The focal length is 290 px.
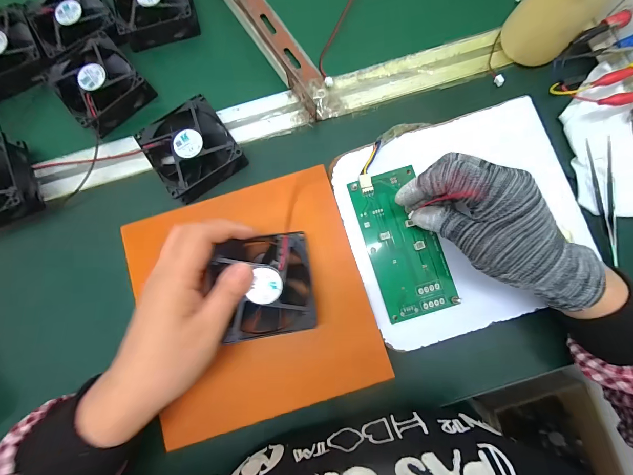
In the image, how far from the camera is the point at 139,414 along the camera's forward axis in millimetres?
191

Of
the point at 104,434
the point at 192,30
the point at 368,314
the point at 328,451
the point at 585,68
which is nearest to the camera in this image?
the point at 104,434

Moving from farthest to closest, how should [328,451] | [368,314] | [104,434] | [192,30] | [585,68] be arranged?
1. [192,30]
2. [585,68]
3. [368,314]
4. [328,451]
5. [104,434]

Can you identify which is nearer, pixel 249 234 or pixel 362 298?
pixel 249 234

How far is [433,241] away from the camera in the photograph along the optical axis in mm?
270

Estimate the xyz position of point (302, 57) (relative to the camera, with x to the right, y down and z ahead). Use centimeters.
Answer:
(-1.5, -19.6, 32.2)

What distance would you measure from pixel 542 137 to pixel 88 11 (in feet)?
1.63

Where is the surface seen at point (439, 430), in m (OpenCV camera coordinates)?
(0.088, 0.139, 0.211)

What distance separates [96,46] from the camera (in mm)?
307

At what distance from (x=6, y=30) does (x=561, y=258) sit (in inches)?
22.29

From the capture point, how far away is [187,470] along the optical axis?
0.27 meters

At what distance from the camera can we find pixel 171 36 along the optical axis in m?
0.33

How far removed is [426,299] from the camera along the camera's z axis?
265mm

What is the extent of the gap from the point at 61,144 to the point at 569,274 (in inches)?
19.91

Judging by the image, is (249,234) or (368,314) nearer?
(249,234)

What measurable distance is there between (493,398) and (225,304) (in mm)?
778

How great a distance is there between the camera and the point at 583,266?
20.4cm

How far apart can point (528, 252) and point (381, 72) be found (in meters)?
0.23

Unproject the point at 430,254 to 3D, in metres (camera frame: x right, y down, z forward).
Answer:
(0.104, 0.015, 0.270)

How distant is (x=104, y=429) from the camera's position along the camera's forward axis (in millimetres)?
182

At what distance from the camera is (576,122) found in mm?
290

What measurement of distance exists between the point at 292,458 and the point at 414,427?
0.09 metres

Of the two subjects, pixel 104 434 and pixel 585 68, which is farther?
pixel 585 68
